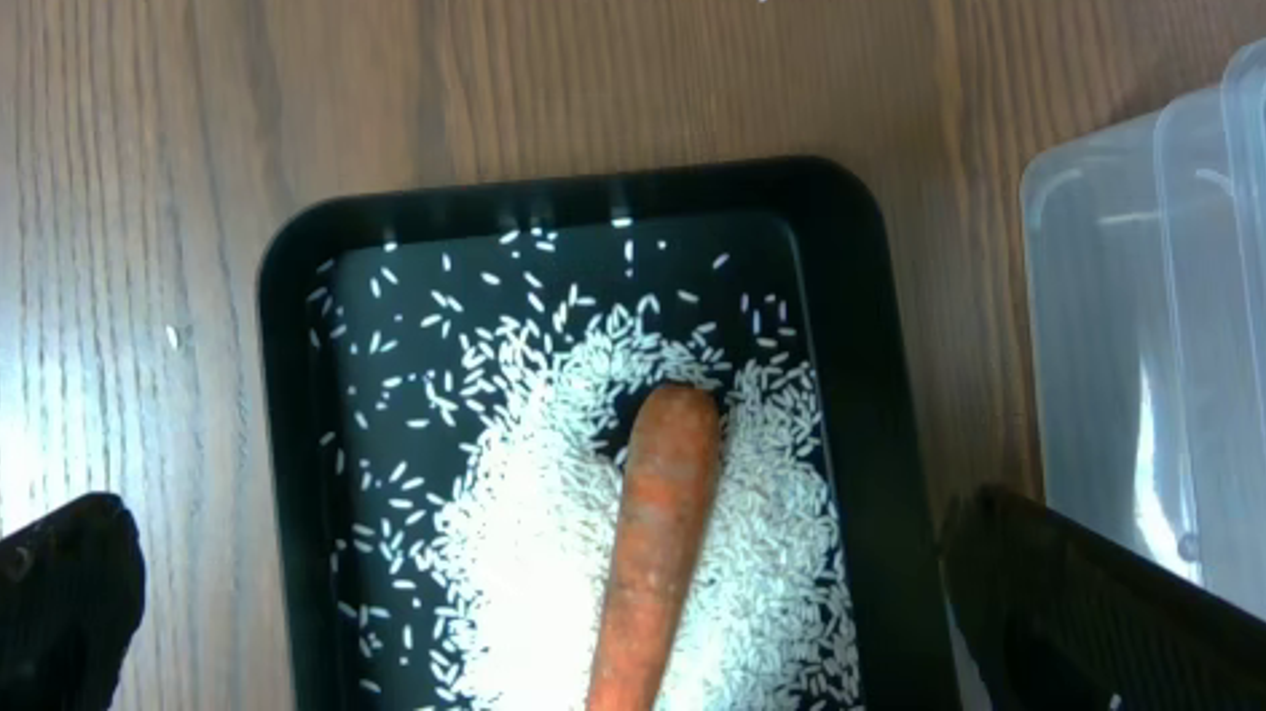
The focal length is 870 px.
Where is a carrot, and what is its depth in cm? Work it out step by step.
Position in the image: (677, 430)
Edge pixels: (615, 543), (697, 557)
Apparent size = √((697 − 615)² + (557 − 543)²) = 83 px
Physical size ≈ 2.6 cm
Depth = focal length × physical size ÷ apparent size = 870 × 2.6 ÷ 83 = 27.3 cm
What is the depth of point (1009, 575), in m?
0.080
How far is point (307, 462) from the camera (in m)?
0.259
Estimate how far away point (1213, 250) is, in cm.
24.0
